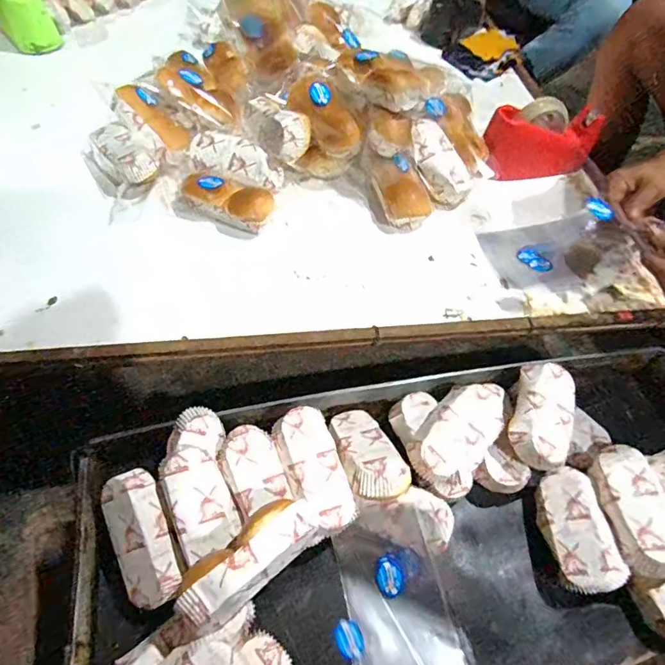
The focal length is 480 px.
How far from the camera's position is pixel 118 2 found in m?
1.113

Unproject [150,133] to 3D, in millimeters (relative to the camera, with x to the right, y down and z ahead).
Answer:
(-276, -303, 723)

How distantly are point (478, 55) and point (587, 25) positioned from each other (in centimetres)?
24.6

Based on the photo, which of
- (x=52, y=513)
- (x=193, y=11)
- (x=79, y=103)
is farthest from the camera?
(x=193, y=11)

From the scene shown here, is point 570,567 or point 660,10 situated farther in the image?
point 660,10

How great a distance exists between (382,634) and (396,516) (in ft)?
0.412

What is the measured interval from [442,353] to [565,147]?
43.3 centimetres

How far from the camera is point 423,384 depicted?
661 mm

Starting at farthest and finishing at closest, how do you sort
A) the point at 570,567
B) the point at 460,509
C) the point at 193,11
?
the point at 193,11 > the point at 460,509 > the point at 570,567

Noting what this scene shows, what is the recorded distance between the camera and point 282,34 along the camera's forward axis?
0.768m

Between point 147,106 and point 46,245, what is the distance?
0.882 ft

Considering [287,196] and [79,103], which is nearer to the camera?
[287,196]

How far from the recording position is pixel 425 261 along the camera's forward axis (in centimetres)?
70.2

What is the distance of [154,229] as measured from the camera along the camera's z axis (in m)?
0.700

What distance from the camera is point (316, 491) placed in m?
0.517

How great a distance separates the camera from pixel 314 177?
793 millimetres

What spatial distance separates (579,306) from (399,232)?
282 mm

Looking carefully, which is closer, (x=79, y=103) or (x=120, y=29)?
(x=79, y=103)

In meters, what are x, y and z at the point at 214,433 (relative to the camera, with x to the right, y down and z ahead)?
(-0.140, 0.119, 0.561)

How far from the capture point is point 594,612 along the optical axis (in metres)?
0.543

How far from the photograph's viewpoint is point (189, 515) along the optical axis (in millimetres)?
494

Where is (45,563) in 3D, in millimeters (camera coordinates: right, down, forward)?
(-411, 330, 680)

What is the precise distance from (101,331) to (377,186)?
437 millimetres
